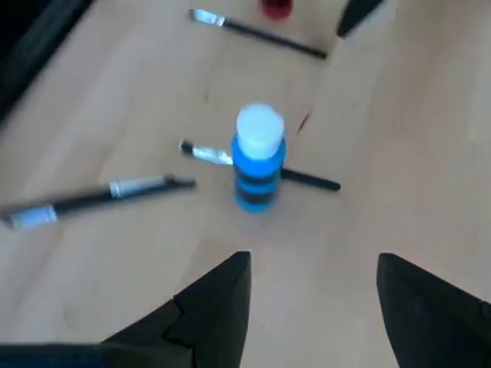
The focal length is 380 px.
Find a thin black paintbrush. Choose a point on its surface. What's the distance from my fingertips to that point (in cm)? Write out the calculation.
Where the fingertips would meet: at (319, 269), depth ≈ 10.9 cm
Thin black paintbrush: at (37, 213), depth ≈ 27.9 cm
Ahead = object depth - fingertip depth = 27.9 - 10.9 = 17.0 cm
Right of the fingertips ≈ -19.5 cm
Down from the fingertips ≈ -1.2 cm
Total distance = √(ahead² + right² + down²) = √(17.0² + (-19.5)² + (-1.2)²) = 25.9 cm
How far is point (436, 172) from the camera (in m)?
0.32
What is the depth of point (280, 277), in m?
0.28
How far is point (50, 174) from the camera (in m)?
0.29
